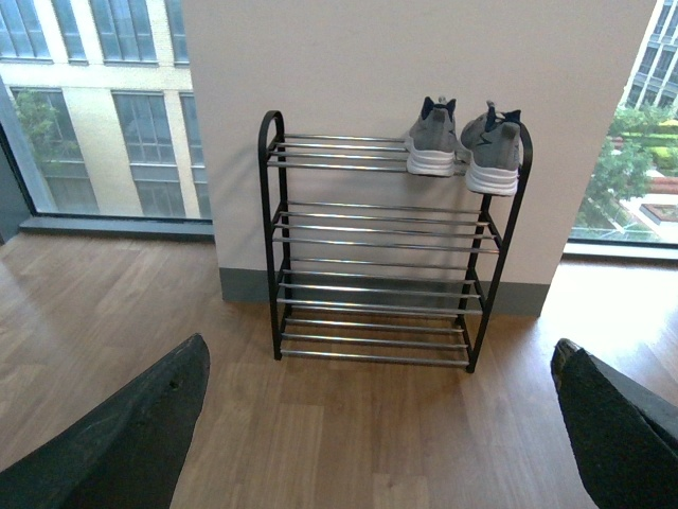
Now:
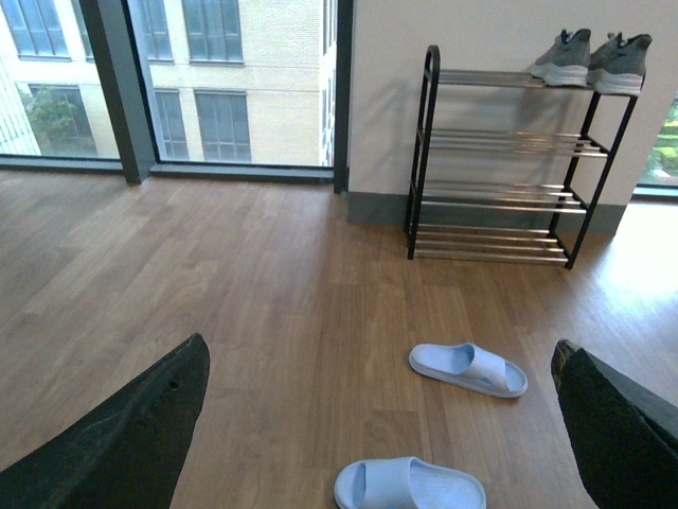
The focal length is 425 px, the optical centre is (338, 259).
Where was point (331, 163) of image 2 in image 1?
hidden
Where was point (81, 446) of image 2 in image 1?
on the gripper
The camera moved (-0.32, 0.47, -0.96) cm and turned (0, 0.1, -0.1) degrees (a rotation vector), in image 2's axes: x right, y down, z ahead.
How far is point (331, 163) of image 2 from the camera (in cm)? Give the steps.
Same point in image 1: hidden, so can't triangulate
Depth by eye ~ 165.7 cm
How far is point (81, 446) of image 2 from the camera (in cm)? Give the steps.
Same point in image 1: it moves with the camera, so can't triangulate
Depth by eye ~ 6.4 cm
